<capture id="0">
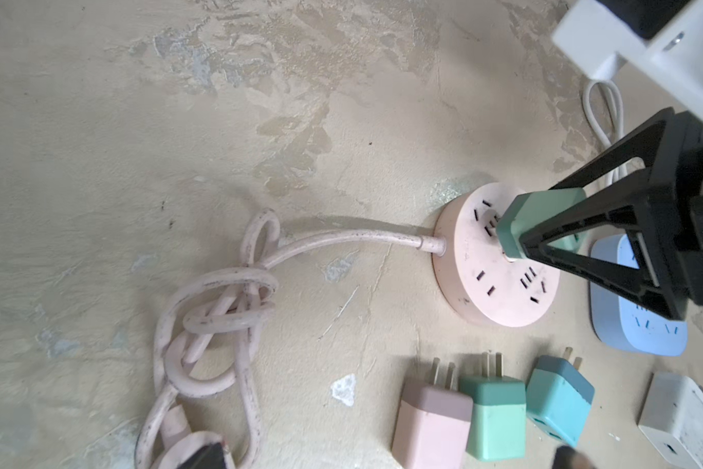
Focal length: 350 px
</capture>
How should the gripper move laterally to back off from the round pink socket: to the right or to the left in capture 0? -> left
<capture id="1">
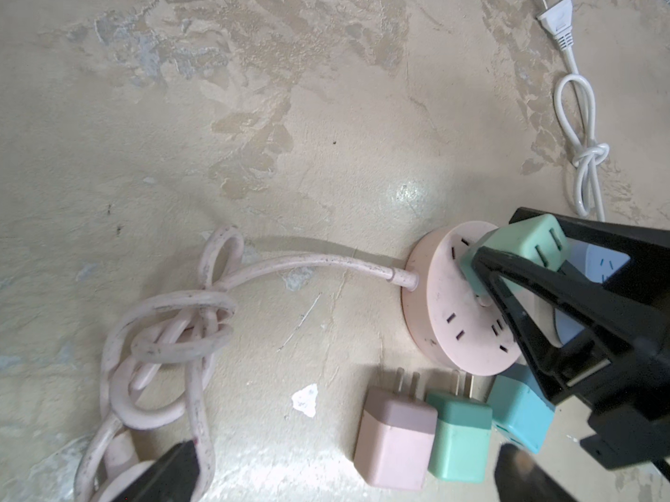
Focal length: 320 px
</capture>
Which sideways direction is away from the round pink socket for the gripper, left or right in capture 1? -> left
